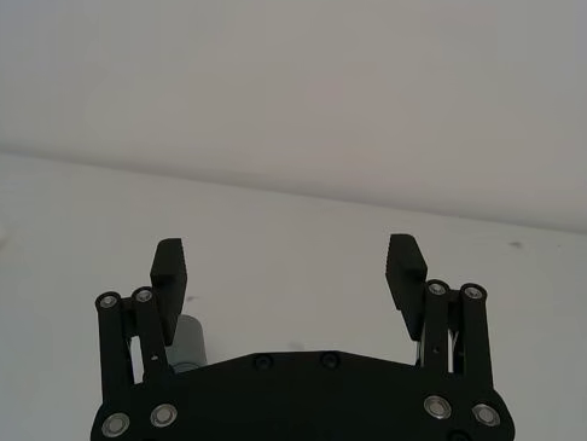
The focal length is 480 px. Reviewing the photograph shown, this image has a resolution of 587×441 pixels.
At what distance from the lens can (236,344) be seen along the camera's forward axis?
355mm

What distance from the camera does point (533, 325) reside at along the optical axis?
39.1cm

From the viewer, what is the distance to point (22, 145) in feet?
2.040

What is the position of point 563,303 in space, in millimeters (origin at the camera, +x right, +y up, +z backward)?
(228, -70, -415)

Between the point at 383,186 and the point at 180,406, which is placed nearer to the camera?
the point at 180,406

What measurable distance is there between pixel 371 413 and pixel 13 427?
0.270 m

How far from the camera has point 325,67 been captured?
497mm

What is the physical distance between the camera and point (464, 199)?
0.556 meters

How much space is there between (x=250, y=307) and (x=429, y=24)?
31.9 centimetres

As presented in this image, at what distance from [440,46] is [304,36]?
5.33 inches

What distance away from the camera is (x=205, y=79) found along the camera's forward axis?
1.725 ft

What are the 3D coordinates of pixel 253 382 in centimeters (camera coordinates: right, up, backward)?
(-1.0, -3.9, -11.7)

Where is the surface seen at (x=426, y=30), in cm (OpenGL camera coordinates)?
(13.1, 18.7, -46.3)

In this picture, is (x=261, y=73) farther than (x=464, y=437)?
Yes

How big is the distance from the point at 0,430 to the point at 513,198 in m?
0.518

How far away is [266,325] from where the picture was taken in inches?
14.69

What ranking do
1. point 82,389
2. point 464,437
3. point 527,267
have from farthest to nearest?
point 527,267
point 82,389
point 464,437

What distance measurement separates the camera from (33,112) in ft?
1.937

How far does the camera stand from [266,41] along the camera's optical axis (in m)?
0.492

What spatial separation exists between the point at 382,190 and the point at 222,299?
0.259m

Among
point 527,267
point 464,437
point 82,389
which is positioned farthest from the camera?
point 527,267

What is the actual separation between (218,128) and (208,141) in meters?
0.023
